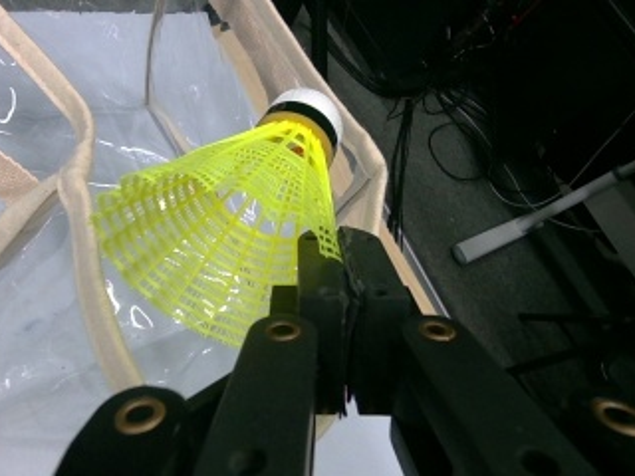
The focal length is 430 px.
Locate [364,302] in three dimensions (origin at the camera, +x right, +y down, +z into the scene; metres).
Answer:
(0.008, 0.012, 0.079)

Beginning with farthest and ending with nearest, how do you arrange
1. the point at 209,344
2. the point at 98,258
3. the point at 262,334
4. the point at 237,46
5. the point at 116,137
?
the point at 237,46, the point at 116,137, the point at 209,344, the point at 98,258, the point at 262,334

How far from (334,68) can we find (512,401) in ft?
5.28

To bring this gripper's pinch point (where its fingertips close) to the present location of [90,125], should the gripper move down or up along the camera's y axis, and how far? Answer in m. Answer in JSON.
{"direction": "up", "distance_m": 0.048}

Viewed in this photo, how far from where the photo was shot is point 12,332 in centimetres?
25.4

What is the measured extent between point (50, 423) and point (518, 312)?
1427 millimetres

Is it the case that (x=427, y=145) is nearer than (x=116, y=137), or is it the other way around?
(x=116, y=137)

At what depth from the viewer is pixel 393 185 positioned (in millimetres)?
1414

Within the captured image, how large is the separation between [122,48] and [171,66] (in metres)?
0.04

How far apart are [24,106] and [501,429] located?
1.238ft

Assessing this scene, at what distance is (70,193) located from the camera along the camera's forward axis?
0.12 metres

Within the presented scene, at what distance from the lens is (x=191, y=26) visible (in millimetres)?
427

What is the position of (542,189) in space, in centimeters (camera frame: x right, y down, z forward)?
(88.3, -19.1, 172.7)

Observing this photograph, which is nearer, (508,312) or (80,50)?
(80,50)

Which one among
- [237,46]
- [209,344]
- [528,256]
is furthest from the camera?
[528,256]

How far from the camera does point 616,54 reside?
79.7 centimetres

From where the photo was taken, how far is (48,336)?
0.860ft

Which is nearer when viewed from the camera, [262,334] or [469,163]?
[262,334]

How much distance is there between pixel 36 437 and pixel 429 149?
4.954 feet

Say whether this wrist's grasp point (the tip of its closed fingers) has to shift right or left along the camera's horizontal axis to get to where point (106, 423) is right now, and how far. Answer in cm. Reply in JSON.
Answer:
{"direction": "left", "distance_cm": 3.1}

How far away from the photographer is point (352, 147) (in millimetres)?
166

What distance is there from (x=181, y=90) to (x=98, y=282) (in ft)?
1.05

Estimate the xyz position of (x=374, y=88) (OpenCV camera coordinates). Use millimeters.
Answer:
(202, -540, 1561)

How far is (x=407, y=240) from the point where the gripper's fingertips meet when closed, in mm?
1250

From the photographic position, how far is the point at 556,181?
173.5 cm

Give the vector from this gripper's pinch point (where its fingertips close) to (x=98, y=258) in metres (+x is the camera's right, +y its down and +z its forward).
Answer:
(-0.063, -0.003, 0.001)

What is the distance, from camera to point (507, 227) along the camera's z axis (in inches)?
60.25
